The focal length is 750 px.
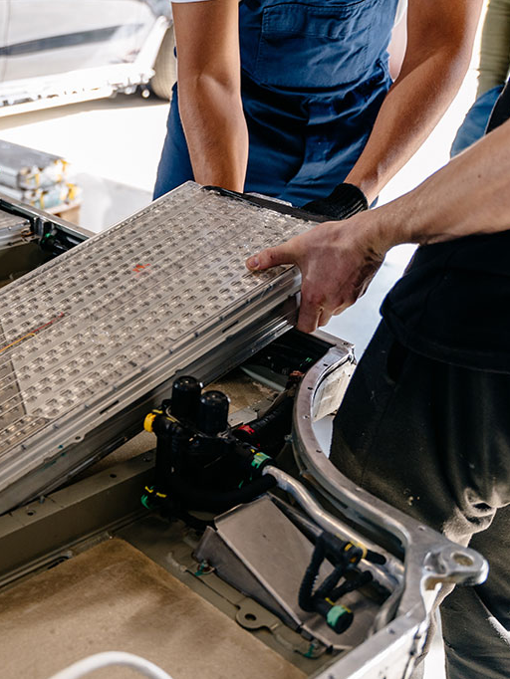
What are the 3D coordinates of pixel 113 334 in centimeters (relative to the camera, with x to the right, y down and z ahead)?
(-20, -1, 106)

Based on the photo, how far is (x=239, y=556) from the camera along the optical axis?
845 mm

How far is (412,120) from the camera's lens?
1.58m

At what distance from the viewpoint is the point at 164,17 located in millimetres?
4828

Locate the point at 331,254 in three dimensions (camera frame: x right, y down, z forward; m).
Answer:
(0.11, -0.13, 1.11)

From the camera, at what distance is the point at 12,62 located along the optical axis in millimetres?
4173

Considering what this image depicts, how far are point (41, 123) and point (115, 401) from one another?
448 centimetres

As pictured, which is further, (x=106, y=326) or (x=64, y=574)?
(x=106, y=326)

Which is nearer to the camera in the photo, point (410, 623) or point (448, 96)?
point (410, 623)

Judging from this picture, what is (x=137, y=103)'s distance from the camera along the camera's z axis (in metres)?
5.63

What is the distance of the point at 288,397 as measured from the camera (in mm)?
1124

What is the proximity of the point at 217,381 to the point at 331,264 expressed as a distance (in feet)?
1.15

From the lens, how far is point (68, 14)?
4.32 metres

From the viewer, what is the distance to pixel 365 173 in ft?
5.10

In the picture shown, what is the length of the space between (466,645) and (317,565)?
2.16ft

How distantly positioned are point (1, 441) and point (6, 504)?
0.26 feet

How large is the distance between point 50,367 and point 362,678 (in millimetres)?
581

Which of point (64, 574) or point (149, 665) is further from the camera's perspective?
point (64, 574)

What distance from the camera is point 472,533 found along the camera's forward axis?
3.54ft

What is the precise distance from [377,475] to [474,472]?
0.47 feet

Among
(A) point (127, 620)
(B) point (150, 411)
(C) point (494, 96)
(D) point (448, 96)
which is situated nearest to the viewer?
(A) point (127, 620)

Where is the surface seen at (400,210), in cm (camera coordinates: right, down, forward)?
(19, -17, 98)

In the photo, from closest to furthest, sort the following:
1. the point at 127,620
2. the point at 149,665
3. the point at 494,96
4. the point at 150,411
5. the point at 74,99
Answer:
the point at 149,665
the point at 127,620
the point at 150,411
the point at 494,96
the point at 74,99
